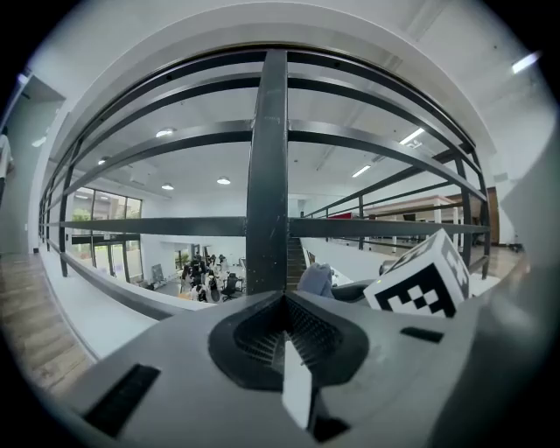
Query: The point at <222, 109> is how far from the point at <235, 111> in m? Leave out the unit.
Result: 0.41
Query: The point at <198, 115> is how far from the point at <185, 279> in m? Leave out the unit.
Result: 5.95
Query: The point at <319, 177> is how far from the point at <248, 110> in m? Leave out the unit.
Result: 4.46
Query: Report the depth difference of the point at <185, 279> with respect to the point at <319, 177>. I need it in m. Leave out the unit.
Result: -1.91
